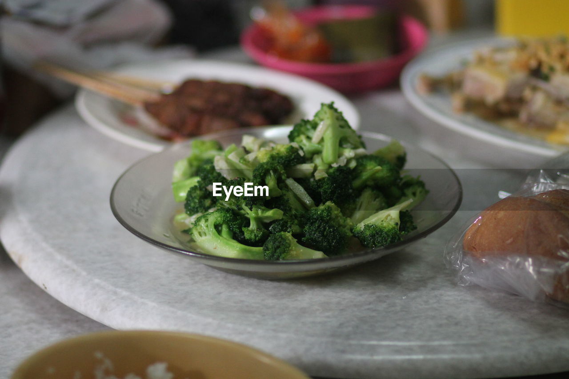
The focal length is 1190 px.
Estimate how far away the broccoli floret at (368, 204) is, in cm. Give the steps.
Edge pixels: (350, 219), (385, 200)
True span ≈ 2.5 cm
Apparent span = √((385 − 350)² + (219 − 200)²) = 40 px
Distance from the camera = focal length × true span / apparent span = 1190 × 2.5 / 40 = 74.4 cm
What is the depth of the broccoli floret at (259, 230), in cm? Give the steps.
Edge pixels: (241, 212), (283, 212)
True span ≈ 2.5 cm
Apparent span = 283 − 241 = 42 px
Distance from the camera = focal length × true span / apparent span = 1190 × 2.5 / 42 = 70.8 cm
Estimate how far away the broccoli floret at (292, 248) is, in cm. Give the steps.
Edge pixels: (263, 256), (324, 254)
True span ≈ 3.6 cm
Apparent span = √((324 − 263)² + (256 − 254)²) = 61 px
Distance from the camera = focal length × true span / apparent span = 1190 × 3.6 / 61 = 70.2 cm
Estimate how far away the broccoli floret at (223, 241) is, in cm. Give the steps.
Edge pixels: (206, 213), (262, 259)
True span ≈ 4.4 cm
Apparent span = √((262 − 206)² + (259 − 213)²) = 72 px
Distance from the camera = focal length × true span / apparent span = 1190 × 4.4 / 72 = 72.7 cm
